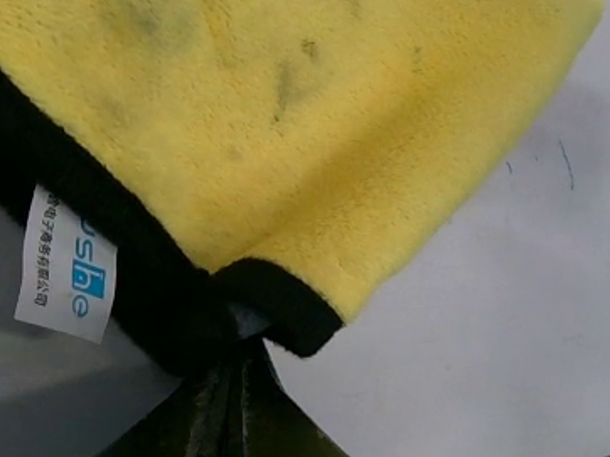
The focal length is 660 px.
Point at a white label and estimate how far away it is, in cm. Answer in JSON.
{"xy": [69, 263], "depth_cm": 11.0}
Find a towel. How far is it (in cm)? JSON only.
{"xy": [260, 44], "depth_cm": 13.3}
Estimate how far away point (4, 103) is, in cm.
10.0
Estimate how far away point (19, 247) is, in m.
0.117
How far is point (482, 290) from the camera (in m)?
0.225
